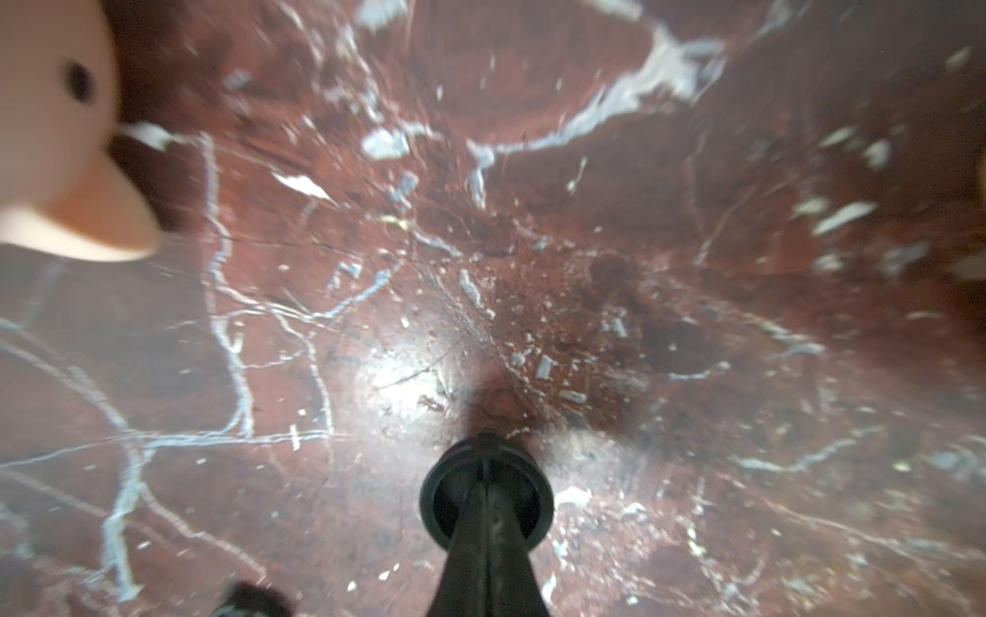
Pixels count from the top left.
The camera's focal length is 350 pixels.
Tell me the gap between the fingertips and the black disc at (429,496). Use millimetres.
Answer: 16mm.
